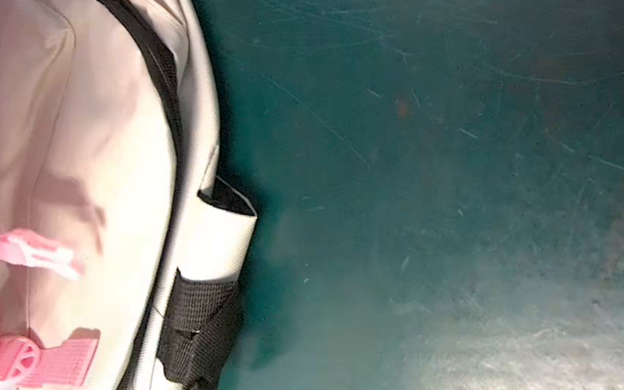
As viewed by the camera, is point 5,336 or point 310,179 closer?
point 310,179

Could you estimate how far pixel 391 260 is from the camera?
0.738ft

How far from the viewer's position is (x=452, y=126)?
0.659 ft

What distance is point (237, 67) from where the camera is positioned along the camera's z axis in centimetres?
28.8

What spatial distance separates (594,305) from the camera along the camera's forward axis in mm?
165

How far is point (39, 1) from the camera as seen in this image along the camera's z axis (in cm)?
30.2

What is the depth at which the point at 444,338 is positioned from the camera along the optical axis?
20.9cm

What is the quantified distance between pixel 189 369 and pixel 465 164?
6.83 inches

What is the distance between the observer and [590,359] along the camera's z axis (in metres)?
0.167

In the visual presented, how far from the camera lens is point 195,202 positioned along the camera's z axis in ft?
0.857

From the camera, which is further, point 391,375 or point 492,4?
point 391,375

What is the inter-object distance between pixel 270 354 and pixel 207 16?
0.183 meters

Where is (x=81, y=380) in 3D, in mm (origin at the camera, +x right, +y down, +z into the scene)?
(-113, 88, 288)

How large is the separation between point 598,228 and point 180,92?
0.697ft

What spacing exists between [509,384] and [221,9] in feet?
0.783

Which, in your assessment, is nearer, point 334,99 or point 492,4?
point 492,4

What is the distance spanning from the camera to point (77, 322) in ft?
0.969

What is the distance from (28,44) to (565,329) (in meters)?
0.300

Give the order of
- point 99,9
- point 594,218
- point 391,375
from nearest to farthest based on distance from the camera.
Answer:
1. point 594,218
2. point 391,375
3. point 99,9

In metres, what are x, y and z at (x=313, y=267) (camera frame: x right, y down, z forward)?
(0.003, 0.034, 0.257)

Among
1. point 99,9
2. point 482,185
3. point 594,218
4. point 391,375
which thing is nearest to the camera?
point 594,218

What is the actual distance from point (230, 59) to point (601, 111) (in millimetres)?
202

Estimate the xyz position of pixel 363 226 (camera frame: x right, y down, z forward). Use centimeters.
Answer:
(2.6, 1.3, 23.4)
